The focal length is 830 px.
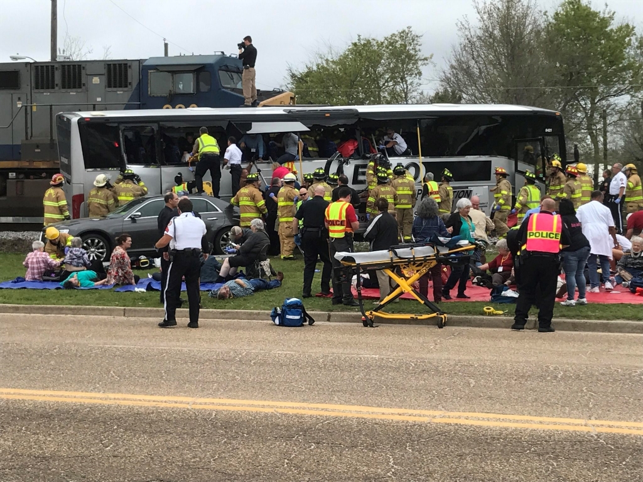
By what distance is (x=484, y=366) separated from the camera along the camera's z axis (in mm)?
9023

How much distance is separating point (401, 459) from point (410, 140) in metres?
16.0

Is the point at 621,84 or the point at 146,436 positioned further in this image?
the point at 621,84

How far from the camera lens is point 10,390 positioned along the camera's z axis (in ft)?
26.4

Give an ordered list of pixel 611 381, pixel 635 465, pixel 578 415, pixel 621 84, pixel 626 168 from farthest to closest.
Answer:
pixel 621 84 → pixel 626 168 → pixel 611 381 → pixel 578 415 → pixel 635 465

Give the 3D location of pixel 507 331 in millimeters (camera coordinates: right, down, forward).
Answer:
(2652, 1292, 11867)

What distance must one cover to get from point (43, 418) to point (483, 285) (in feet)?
32.4

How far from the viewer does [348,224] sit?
13445mm

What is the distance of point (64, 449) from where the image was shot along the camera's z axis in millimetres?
6301

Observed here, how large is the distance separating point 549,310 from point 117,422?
6.75 m

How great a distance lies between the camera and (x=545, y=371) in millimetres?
8750

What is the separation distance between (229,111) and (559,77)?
2548cm

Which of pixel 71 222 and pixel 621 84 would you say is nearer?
pixel 71 222

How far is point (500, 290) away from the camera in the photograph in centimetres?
1386

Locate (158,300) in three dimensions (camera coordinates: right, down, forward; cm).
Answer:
(-280, 102, 1434)

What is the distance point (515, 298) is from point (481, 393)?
5.99 meters

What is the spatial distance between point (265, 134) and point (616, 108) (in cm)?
2889

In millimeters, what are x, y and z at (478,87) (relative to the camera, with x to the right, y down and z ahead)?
(7580, -7399, 40156)

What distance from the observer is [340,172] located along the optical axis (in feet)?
68.1

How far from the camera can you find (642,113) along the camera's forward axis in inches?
1250

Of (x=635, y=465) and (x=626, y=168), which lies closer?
(x=635, y=465)

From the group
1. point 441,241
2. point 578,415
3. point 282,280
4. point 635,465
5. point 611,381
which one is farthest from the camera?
point 282,280

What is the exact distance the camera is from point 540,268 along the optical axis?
37.9ft
